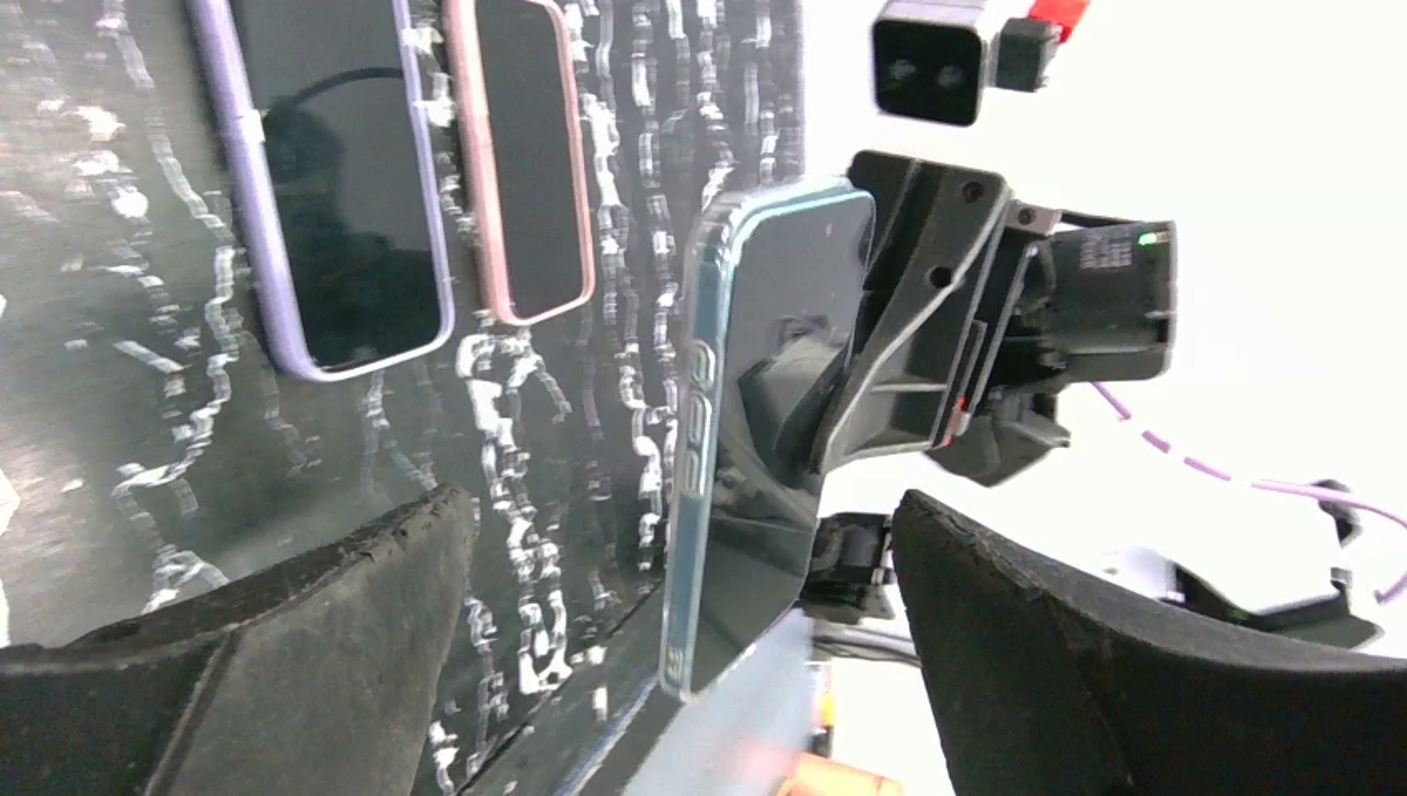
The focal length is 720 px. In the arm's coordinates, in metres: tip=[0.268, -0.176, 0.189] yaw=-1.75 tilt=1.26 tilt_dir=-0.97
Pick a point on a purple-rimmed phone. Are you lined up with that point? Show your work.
Purple-rimmed phone: at (309, 62)
Spot straight below the gripper: (174, 429)
Gap right in the image ≈ 0.047 m
Gap up in the image ≈ 0.119 m
Image right, in the arm's axes = (cos(yaw), sin(yaw)) = (cos(-1.75), sin(-1.75)) = (-0.178, -0.984)
Image up, in the arm's axes = (-sin(yaw), cos(yaw)) = (0.984, -0.178)
Move = gap right * image right + gap up * image up = 0.047 * (-0.178, -0.984) + 0.119 * (0.984, -0.178) = (0.109, -0.067) m
Goal = tip + move = (0.268, -0.176) + (0.109, -0.067) = (0.377, -0.243) m
Length of the move = sqrt(0.109^2 + (-0.067)^2) = 0.128 m
Lined up (within 0.02 m)? 0.128 >= 0.02, so no
